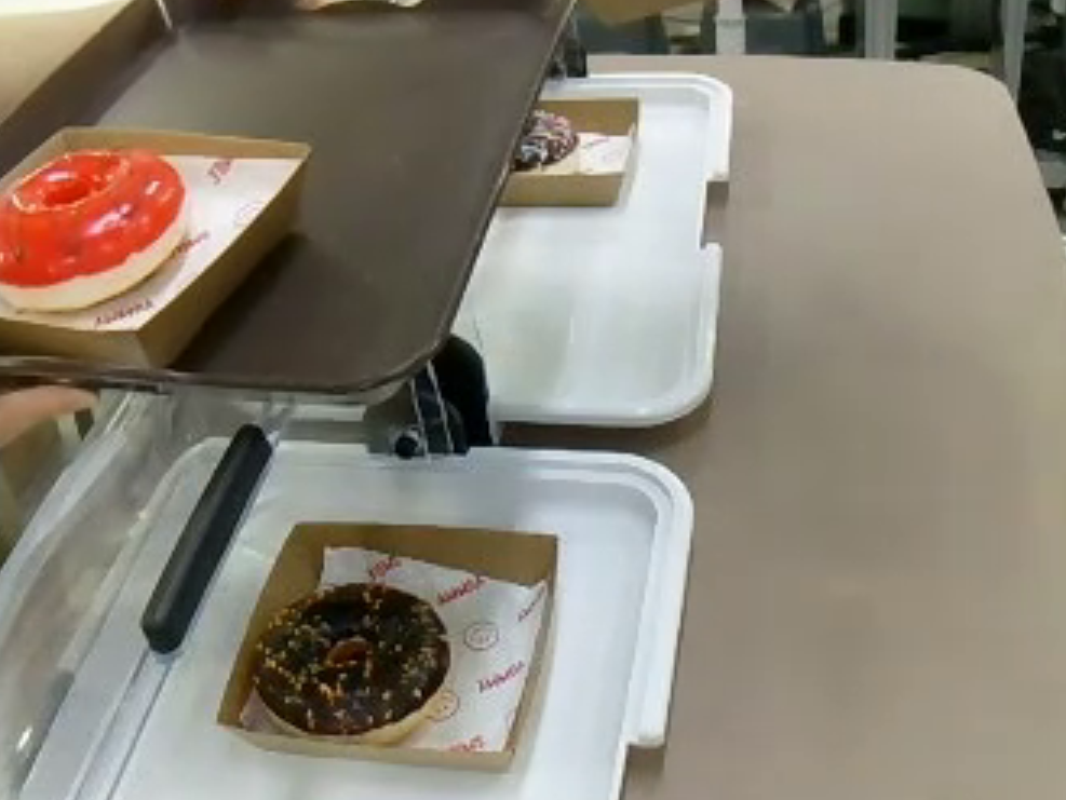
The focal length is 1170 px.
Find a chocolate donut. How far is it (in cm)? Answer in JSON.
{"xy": [354, 662], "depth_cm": 54.6}
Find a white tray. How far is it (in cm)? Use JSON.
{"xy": [591, 306], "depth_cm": 75.1}
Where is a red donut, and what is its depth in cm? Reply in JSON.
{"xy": [95, 218], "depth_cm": 43.7}
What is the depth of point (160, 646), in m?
0.346
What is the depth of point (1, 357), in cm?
43.8
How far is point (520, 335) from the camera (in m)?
0.737
